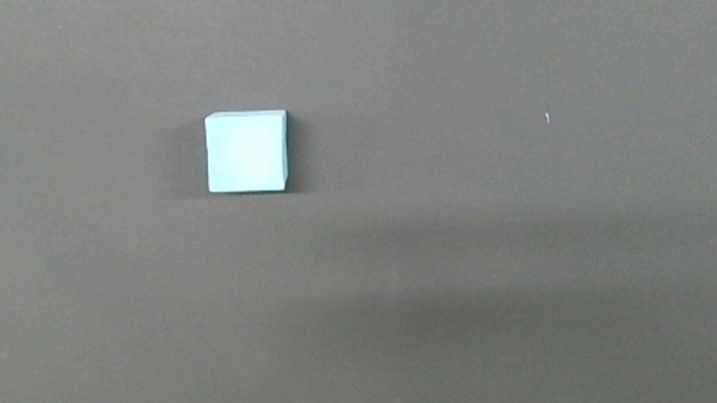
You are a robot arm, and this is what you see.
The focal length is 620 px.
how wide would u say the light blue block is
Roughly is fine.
The width across the light blue block works out to 6 cm.
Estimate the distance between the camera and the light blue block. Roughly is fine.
The depth of the light blue block is 49 cm.
